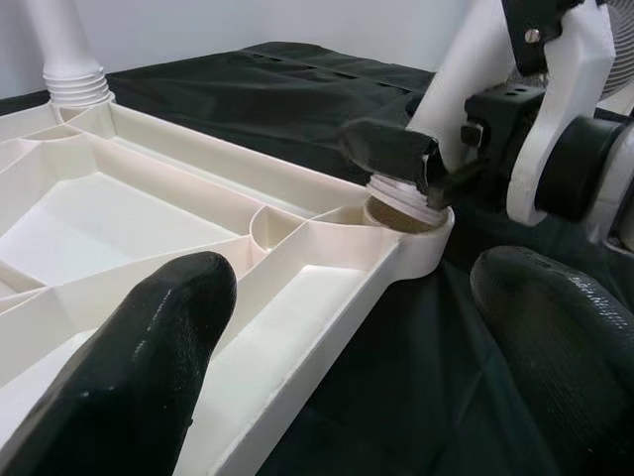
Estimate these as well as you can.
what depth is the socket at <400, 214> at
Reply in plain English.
9.5 in, roughly.
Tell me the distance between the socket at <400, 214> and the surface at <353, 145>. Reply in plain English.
Straight line: 2.0 in.
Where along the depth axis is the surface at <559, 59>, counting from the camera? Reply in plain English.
Somewhere near 6.3 in.
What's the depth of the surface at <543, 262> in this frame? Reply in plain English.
It's 3.3 in away.
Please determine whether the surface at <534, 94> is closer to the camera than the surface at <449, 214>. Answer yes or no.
yes
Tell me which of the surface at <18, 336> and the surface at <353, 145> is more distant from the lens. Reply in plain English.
Farther: the surface at <353, 145>
